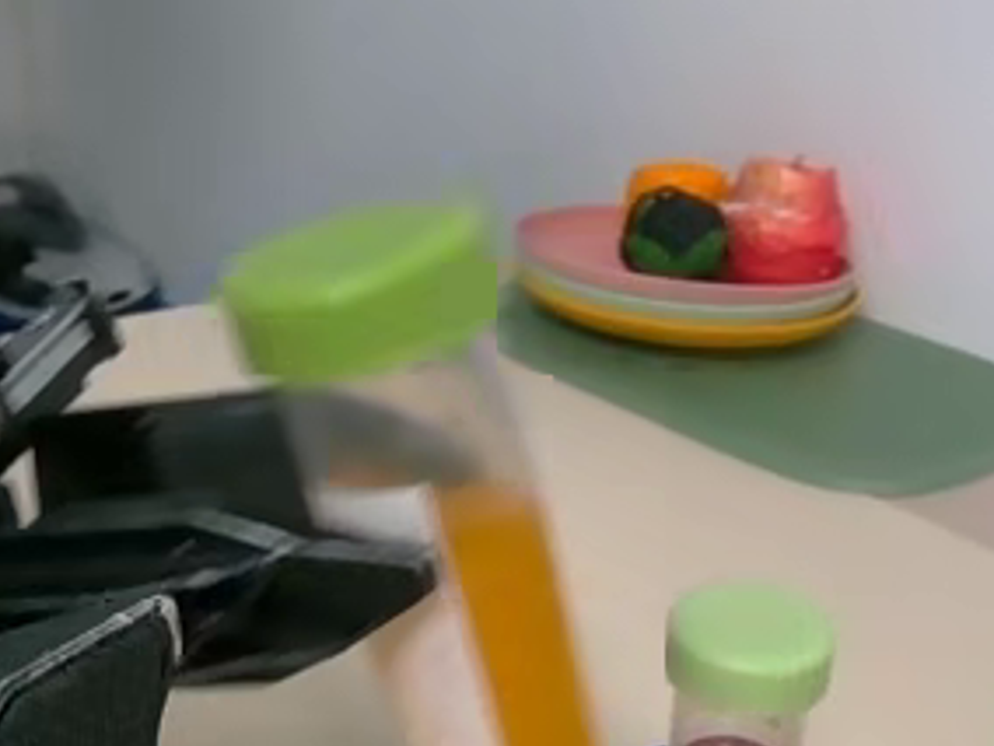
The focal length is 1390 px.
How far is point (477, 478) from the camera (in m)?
0.183
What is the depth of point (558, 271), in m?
0.759
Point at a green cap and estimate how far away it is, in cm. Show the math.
Pixel: (379, 288)
Edges: (235, 332), (490, 253)
Size in the image = sqrt((490 - 235)^2 + (332 - 253)^2) = 267 px
True size: about 3.3 cm
Distance = focal length * true size / size in the image = 1390 * 3.3 / 267 = 17.2 cm
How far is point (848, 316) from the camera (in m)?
0.766
